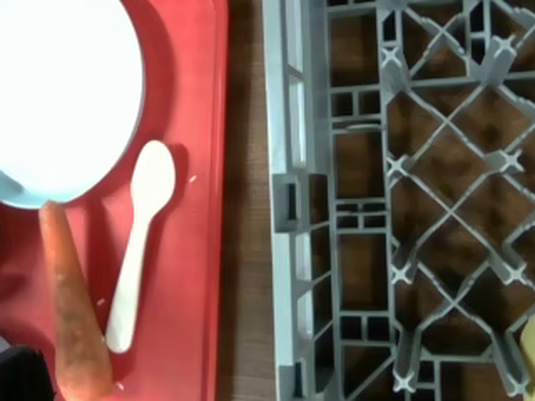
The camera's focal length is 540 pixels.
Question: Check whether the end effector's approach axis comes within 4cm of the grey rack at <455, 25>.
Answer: No

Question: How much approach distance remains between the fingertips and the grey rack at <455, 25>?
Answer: 25.9cm

